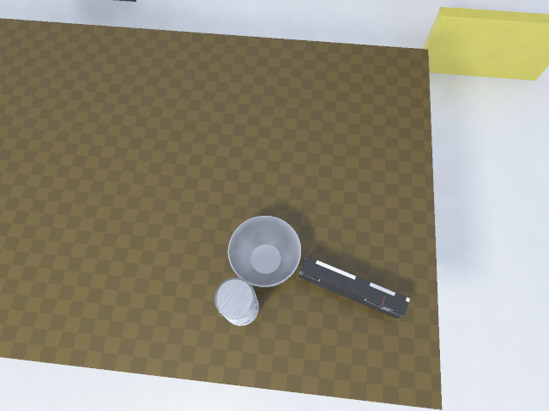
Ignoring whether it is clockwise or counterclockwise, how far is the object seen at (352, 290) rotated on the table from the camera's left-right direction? 24°.
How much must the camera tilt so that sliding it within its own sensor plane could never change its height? 22°.
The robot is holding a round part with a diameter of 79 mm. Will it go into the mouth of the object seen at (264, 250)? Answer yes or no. Yes.
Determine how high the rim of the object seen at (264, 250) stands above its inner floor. 63 mm.
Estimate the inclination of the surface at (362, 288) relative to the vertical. 90°.
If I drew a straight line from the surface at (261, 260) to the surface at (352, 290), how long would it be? 186 mm.
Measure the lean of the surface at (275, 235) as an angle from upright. 37°.
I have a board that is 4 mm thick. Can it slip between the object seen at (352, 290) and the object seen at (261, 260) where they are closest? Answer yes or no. Yes.
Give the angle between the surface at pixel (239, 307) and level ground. 0°.
